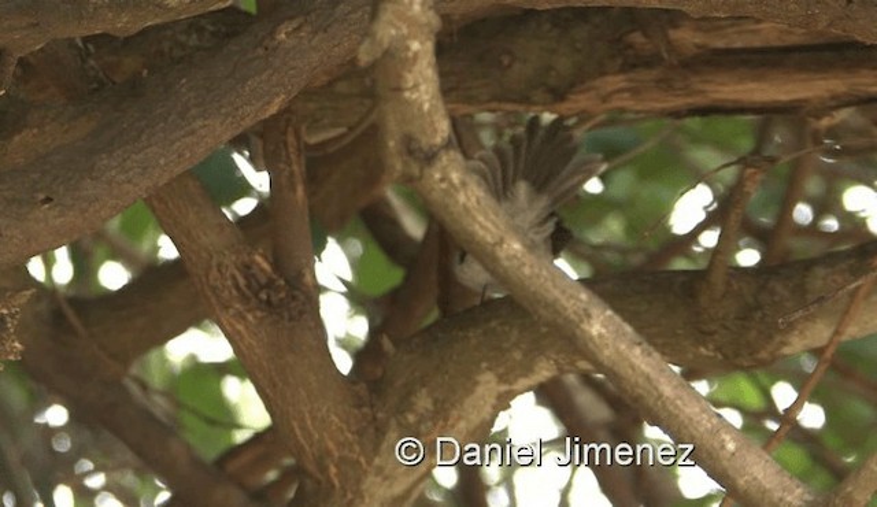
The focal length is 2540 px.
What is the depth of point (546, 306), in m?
1.259
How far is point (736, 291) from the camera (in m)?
1.534
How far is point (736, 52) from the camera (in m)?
1.615
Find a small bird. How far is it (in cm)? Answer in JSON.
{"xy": [529, 188], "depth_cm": 162.5}
